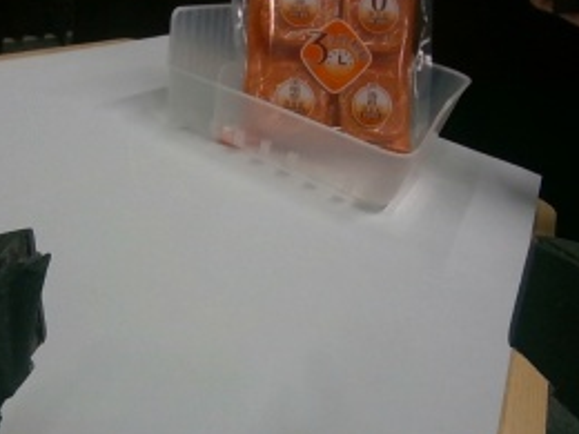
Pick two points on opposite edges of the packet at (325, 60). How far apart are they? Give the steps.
True span ~ 15.0 cm
Opposite edges: (246, 60), (428, 60)
Span in the image = 428 - 246 = 182 px
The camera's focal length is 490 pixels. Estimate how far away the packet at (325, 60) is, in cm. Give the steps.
Distance = focal length * true span / span in the image = 490 * 15.0 / 182 = 40.4 cm
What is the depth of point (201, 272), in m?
0.277
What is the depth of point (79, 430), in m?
0.185
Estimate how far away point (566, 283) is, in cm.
7.9
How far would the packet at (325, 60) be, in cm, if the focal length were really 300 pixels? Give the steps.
Distance = focal length * true span / span in the image = 300 * 15.0 / 182 = 24.7 cm
